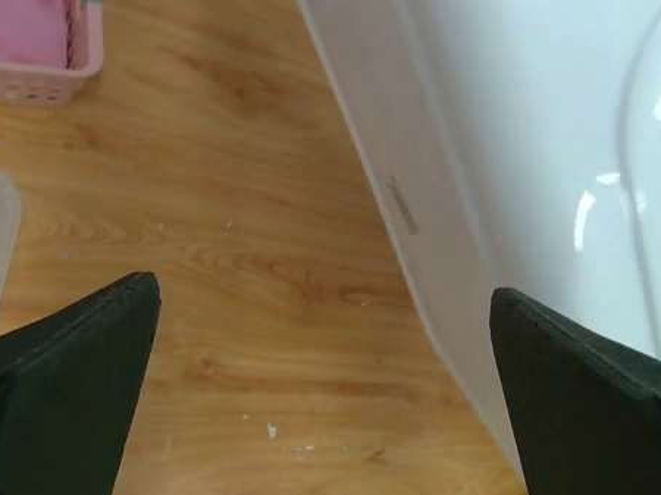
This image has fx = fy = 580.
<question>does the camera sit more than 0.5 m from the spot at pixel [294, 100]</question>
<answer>Yes</answer>
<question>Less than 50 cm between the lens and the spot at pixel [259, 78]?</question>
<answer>No</answer>
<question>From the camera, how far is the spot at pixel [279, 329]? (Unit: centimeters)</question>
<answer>54.6 cm</answer>
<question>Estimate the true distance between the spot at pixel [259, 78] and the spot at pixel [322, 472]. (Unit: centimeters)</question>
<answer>39.4 cm</answer>
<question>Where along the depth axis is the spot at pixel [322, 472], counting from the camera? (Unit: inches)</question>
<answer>21.2 in</answer>
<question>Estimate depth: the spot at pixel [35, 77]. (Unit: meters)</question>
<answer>0.412 m</answer>
